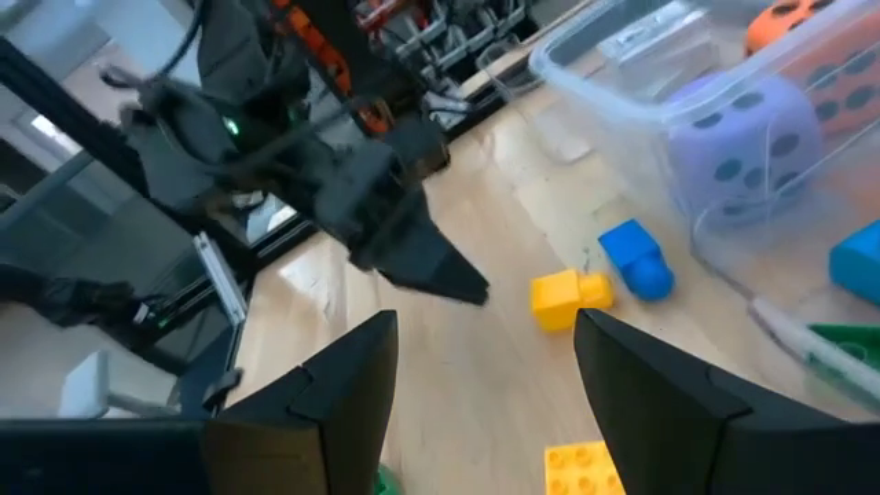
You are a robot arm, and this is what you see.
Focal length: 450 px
> If the gripper's fingertips can travel only 30 cm, is the yellow brick near (579, 465) within reach? Answer yes or no.
Yes.
> Is the direct distance between the purple die and the gripper's fingertips at most 40 cm? Answer yes or no.
Yes.
